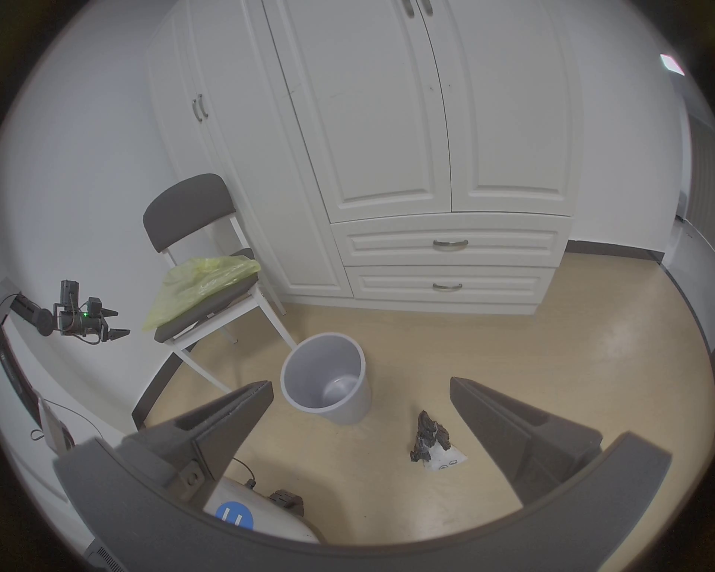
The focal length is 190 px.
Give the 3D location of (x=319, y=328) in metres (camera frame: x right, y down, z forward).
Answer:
(-0.181, 0.199, 0.897)

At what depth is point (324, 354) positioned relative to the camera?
1.904 ft

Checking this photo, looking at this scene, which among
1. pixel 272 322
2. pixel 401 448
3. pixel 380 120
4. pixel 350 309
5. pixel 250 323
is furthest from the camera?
pixel 250 323

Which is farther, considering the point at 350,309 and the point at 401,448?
the point at 350,309

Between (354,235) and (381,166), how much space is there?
0.249m

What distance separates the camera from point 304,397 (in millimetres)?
511

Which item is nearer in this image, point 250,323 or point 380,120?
point 380,120

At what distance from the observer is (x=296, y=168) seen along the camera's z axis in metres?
0.552

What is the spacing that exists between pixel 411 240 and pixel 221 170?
802mm

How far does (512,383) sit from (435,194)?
64.7 cm

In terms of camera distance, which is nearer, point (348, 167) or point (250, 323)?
point (348, 167)

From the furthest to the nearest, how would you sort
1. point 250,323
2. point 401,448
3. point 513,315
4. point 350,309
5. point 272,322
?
point 250,323
point 350,309
point 513,315
point 272,322
point 401,448

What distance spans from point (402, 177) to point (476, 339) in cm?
62.7

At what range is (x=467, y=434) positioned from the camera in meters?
0.428

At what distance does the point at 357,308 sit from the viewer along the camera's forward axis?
37.17 inches

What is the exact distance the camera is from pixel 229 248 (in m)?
0.925

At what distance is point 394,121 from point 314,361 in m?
0.712

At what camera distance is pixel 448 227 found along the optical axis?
535mm

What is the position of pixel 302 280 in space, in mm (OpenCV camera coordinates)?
(-265, -31, 916)

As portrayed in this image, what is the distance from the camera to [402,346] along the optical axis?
0.723 m

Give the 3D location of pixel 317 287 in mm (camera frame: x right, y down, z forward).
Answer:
(-193, 5, 918)

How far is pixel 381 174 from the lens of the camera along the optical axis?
0.501 meters

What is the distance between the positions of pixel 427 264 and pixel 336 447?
2.190 ft
